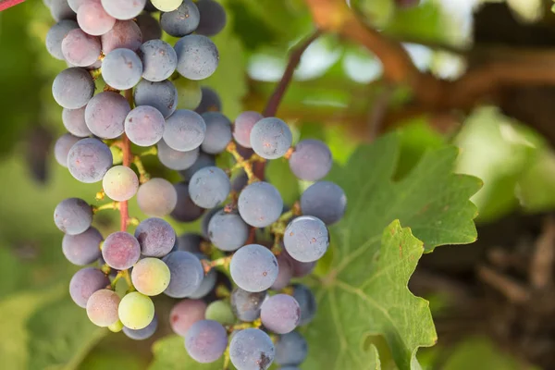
- the green grape at (150, 276) width estimate: 0.01 m
- the green grape at (150, 276) camera distance: 0.28 m
- distance from camera to the purple grape at (253, 268): 0.29 m
